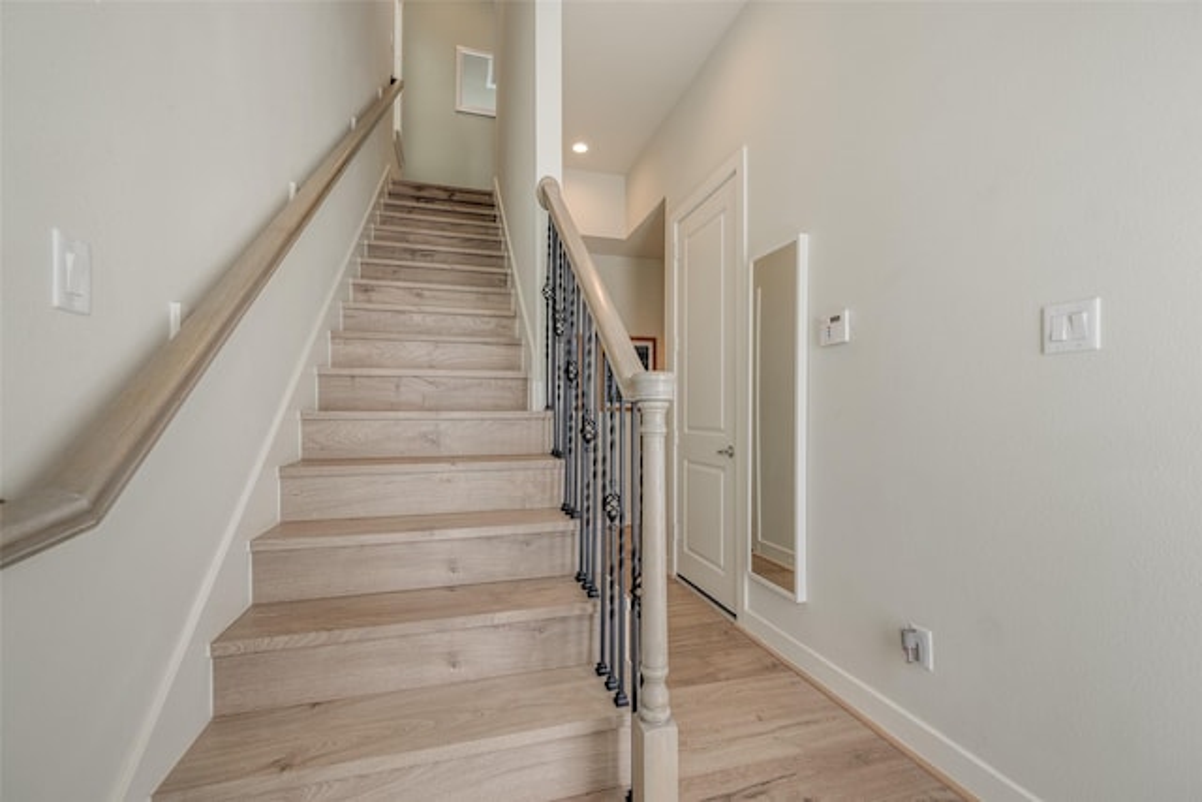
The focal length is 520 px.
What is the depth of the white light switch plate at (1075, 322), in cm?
126.2
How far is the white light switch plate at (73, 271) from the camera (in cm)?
75.0
